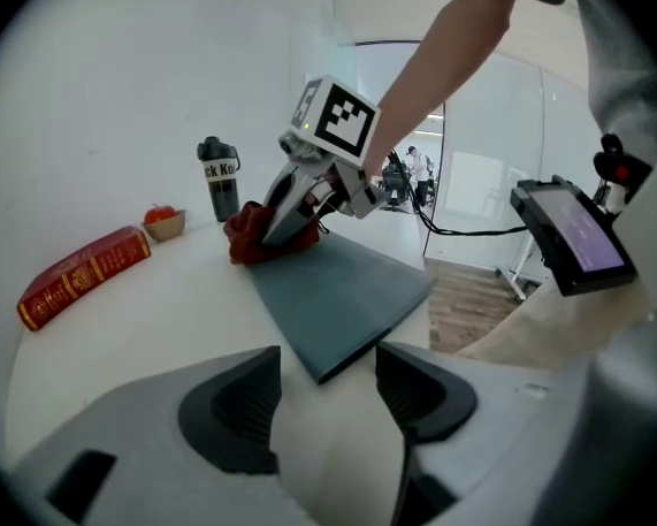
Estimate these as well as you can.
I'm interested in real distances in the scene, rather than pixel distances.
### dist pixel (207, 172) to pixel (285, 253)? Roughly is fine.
35cm

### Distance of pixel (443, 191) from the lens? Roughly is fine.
194cm

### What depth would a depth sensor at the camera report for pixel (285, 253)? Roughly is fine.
23cm

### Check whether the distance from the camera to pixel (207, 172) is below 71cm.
yes

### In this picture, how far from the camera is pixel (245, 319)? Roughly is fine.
14cm

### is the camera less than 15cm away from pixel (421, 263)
no

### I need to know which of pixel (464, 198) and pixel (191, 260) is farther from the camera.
pixel (464, 198)

